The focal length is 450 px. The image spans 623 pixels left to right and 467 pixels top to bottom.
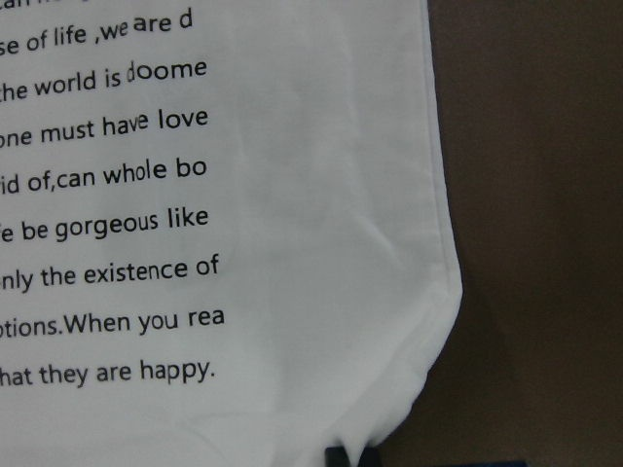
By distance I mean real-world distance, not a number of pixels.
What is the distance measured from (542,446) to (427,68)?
16.6 cm

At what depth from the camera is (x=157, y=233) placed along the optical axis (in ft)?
0.673

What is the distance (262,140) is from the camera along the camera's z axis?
0.659 ft

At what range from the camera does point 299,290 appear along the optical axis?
197mm

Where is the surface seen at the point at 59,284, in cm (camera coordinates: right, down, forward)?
(-11.8, 2.5, 21.0)

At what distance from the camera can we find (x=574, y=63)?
189 mm

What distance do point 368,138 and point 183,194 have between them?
0.087 meters

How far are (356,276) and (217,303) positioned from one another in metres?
0.063

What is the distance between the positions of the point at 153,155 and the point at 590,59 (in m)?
0.194

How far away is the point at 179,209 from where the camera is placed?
205 mm

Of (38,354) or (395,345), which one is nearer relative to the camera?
(395,345)

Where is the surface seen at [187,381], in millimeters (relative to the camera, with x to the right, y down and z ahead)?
(-56, 67, 202)

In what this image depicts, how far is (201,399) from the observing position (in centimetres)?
20.1

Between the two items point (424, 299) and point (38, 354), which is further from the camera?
point (38, 354)

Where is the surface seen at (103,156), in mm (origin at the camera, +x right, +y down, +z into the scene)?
(-97, -35, 209)

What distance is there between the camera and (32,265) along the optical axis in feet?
0.695

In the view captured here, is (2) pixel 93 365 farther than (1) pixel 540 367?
Yes

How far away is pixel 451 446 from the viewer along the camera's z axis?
0.624 ft

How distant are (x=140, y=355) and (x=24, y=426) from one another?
0.067 m

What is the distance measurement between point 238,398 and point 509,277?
5.05 inches

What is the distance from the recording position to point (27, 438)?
0.210 metres
